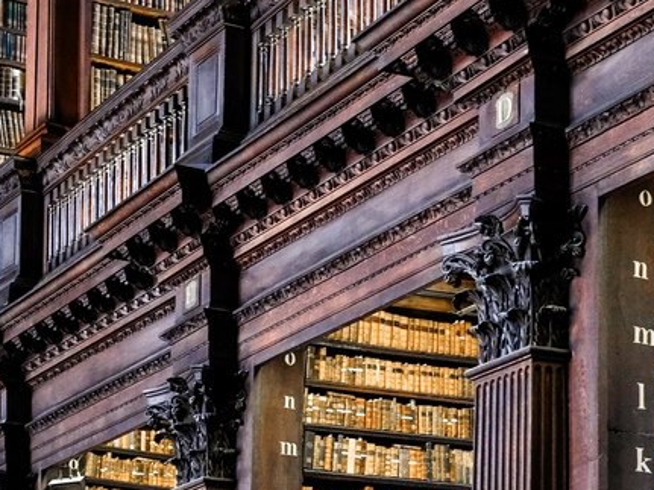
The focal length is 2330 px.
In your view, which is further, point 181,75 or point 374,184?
point 181,75

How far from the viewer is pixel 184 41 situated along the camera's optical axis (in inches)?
337

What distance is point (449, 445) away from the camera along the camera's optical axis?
866 centimetres

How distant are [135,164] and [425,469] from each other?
65.1 inches

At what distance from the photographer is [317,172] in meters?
7.59

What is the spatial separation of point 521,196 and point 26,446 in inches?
172

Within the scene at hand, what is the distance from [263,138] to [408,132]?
852 mm

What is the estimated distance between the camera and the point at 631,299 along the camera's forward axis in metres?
6.13

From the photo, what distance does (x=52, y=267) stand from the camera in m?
9.91

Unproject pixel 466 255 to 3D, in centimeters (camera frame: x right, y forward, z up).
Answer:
(39, 656, -3)

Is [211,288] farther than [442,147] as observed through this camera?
Yes

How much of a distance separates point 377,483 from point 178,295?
1.00 m

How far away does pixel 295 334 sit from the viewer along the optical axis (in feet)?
25.5

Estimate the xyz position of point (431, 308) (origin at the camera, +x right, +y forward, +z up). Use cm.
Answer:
(39, 869, -24)

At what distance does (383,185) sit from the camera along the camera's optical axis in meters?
7.25

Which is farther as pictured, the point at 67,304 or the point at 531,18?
the point at 67,304

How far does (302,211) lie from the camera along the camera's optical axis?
773 centimetres

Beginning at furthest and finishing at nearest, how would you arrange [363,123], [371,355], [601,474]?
1. [371,355]
2. [363,123]
3. [601,474]

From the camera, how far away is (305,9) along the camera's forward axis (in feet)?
25.7

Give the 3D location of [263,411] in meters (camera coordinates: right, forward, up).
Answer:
(-0.22, 8.01, -0.57)

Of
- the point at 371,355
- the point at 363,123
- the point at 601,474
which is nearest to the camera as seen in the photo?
the point at 601,474

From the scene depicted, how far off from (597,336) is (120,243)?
3.12 m

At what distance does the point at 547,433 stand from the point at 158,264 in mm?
2863
